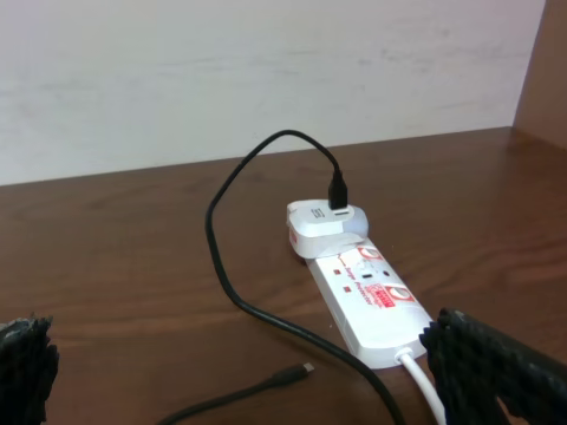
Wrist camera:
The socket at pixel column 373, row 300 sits 23.6 cm from the gripper's fingertips.
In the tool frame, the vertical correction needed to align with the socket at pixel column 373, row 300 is 11.7 cm down.
